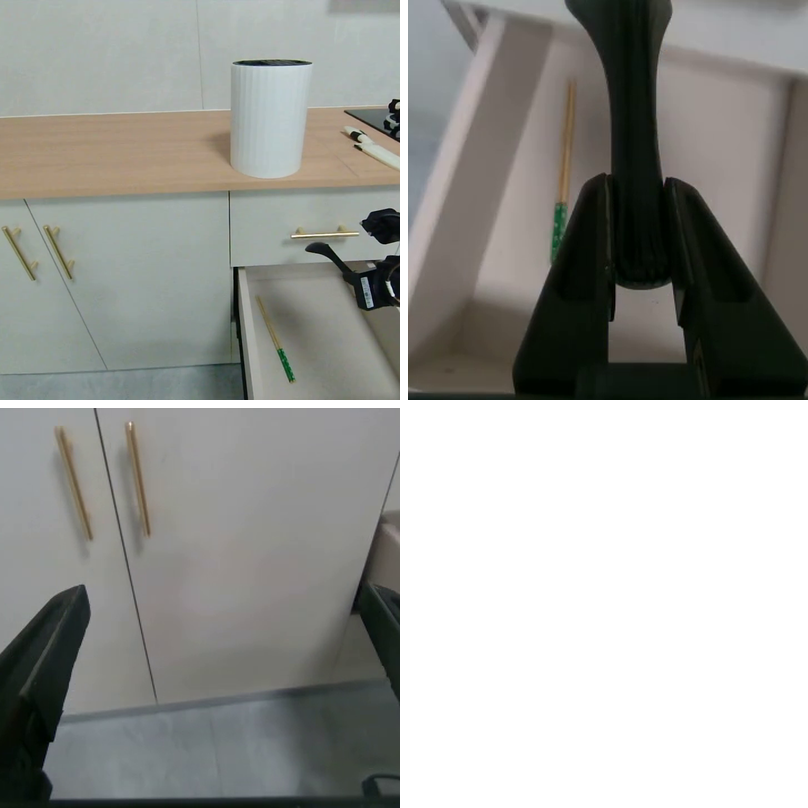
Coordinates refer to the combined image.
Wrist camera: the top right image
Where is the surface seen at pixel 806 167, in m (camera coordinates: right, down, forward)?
(0.204, -0.034, 0.378)

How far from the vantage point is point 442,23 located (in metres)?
0.345

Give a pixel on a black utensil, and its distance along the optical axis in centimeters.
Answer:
(630,98), 14.4 centimeters

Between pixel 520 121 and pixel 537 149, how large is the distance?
39mm

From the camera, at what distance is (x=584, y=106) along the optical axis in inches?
18.82

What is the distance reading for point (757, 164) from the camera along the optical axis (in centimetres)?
45.8

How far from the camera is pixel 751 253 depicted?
43.0 centimetres

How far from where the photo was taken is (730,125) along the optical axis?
0.470 metres

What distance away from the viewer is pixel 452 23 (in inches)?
13.47

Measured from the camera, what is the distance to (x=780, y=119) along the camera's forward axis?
18.45 inches

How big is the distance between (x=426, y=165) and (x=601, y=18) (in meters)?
0.872

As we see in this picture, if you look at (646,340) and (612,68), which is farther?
(646,340)

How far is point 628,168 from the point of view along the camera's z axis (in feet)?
0.441

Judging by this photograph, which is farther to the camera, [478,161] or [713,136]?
[713,136]

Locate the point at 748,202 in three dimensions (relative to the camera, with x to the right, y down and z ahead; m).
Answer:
(0.170, 0.003, 0.447)

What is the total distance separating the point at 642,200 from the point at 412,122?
2.224ft

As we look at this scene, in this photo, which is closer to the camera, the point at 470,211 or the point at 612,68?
the point at 612,68
